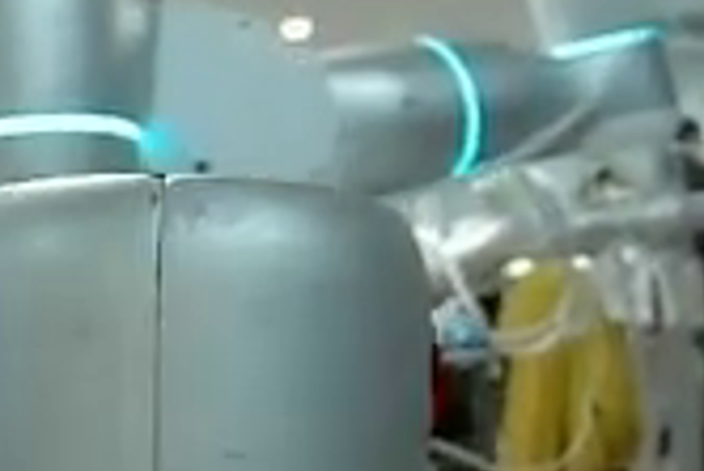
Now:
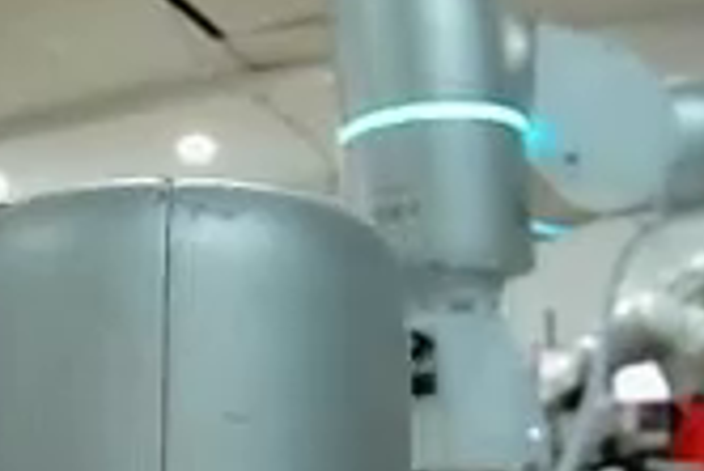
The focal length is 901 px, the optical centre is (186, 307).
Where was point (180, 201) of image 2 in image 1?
moved
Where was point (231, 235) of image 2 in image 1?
moved
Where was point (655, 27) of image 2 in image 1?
out of view
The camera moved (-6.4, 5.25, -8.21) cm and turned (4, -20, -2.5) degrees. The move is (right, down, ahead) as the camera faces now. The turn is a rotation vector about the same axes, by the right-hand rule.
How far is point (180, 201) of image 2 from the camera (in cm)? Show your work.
In image 1: it moved, so can't triangulate
Depth ≈ 8.1 cm
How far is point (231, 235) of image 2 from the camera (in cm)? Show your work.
In image 1: it moved, so can't triangulate
Depth ≈ 8.1 cm
